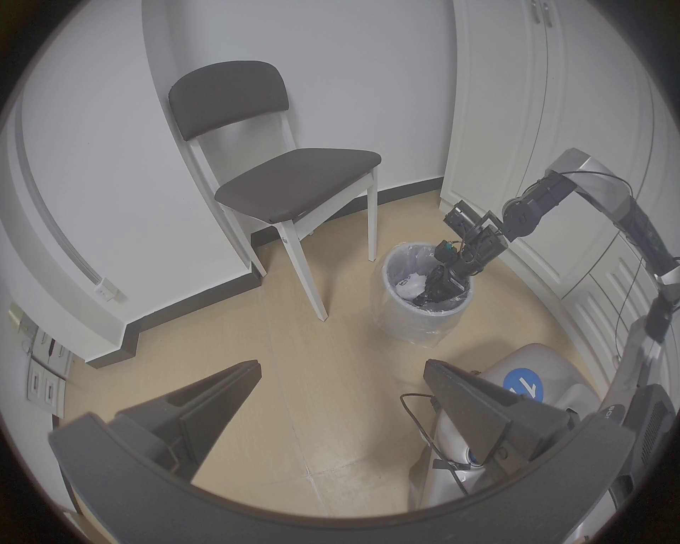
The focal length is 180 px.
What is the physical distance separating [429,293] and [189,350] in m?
0.90

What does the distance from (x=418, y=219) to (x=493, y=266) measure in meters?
0.46

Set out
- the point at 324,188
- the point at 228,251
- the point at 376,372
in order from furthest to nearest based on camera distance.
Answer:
1. the point at 228,251
2. the point at 376,372
3. the point at 324,188

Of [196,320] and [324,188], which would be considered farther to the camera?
[196,320]

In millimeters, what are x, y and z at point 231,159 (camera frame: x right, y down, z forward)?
(-438, -458, 608)

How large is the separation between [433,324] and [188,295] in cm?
90.2

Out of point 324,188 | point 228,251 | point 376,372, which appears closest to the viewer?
point 324,188

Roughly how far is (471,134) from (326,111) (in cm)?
63.7

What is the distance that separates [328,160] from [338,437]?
754mm

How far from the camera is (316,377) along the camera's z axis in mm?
510

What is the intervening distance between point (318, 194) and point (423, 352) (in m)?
0.54

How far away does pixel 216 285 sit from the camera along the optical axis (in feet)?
2.21

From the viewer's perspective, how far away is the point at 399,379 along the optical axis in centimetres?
47.8

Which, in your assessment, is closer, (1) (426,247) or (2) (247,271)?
(1) (426,247)

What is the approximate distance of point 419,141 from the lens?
2.812 ft

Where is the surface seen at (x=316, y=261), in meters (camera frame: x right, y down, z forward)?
(-0.106, -0.048, 0.820)

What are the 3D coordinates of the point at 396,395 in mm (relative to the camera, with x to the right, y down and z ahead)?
(163, 353, 450)

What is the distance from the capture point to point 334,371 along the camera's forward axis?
51.7cm

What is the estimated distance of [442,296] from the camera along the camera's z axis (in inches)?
15.86

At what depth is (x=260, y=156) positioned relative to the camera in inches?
25.55

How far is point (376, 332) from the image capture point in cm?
58.2

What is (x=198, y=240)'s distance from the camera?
1.718 feet

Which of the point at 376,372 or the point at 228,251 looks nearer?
the point at 376,372
